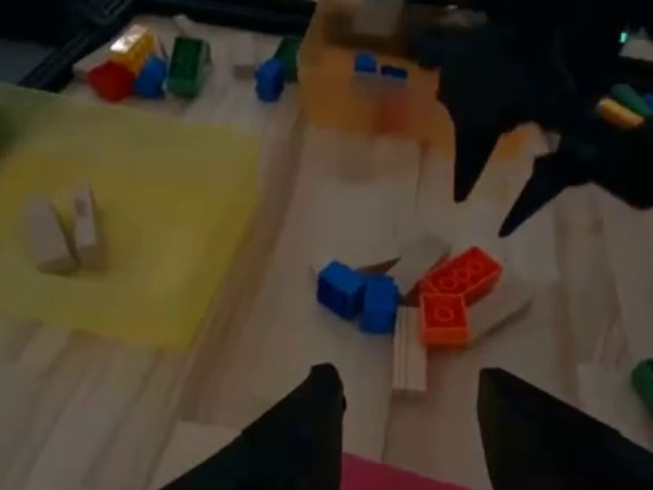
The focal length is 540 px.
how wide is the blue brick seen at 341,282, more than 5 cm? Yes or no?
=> no
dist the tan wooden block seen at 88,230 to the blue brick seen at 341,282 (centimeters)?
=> 19.7 cm
